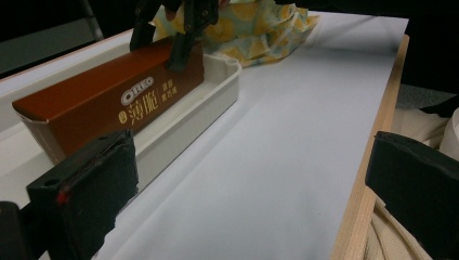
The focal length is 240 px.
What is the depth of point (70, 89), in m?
0.20
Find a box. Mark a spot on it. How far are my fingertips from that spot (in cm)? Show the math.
Where the fingertips would meet: pixel (249, 145), depth: about 11.4 cm
Box: pixel (107, 100), depth: about 20.1 cm
Forward = object depth - fingertip depth = 20.1 - 11.4 = 8.7 cm
Right of the fingertips: about -11.4 cm
Down from the fingertips: about -3.3 cm
Total distance = sqrt(forward^2 + right^2 + down^2) = sqrt(8.7^2 + (-11.4)^2 + (-3.3)^2) = 14.7 cm
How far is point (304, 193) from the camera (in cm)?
18.4
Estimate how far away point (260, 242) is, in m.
0.16
